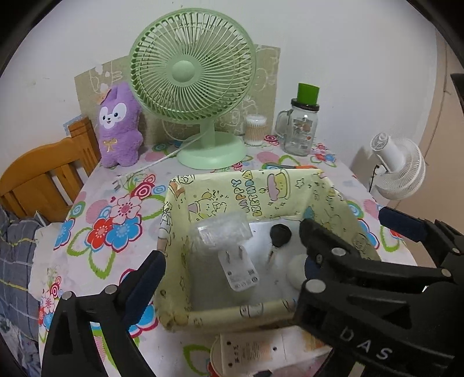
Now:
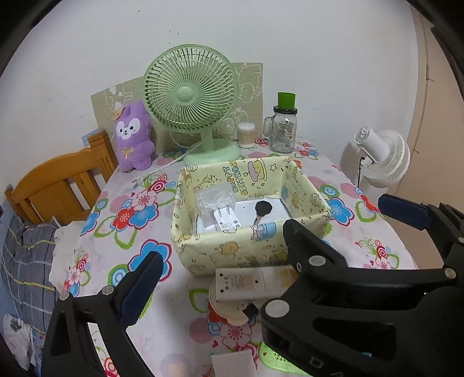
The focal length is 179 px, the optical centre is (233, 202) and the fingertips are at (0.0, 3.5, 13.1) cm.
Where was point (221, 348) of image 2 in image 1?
out of view
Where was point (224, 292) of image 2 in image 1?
[233, 366]
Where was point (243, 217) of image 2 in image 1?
[255, 249]
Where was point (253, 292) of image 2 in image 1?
[271, 362]
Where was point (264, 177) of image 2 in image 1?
[286, 195]
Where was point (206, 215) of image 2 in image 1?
[206, 256]
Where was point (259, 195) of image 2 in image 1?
[276, 215]
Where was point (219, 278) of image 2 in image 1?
[225, 346]
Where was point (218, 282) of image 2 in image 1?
[225, 351]
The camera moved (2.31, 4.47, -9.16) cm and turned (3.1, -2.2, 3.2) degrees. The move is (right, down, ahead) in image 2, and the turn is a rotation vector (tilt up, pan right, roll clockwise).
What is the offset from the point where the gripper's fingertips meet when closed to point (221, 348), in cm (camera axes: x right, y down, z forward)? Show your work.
In image 1: out of view, so can't triangulate
Estimated depth ≈ 16.7 cm
Right of the camera ≈ -1.5 cm
Down from the camera ≈ 18.1 cm
From the fingertips = (right, down, depth) − fingertips = (-1.5, 18.1, 16.7) − (0.0, 3.5, 13.1) = (-1.5, 14.6, 3.6) cm
Would the fingertips close on that exact spot? no
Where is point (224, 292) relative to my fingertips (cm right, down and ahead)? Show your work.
In image 1: (233, 366)
Lens distortion: too large to triangulate
Estimated depth ≈ 19.3 cm
Right of the camera ≈ -1.1 cm
Down from the camera ≈ 10.6 cm
From the fingertips = (right, down, depth) − fingertips = (-1.1, 10.6, 19.3) − (0.0, 3.5, 13.1) = (-1.1, 7.1, 6.2) cm
Would the fingertips close on that exact spot? no
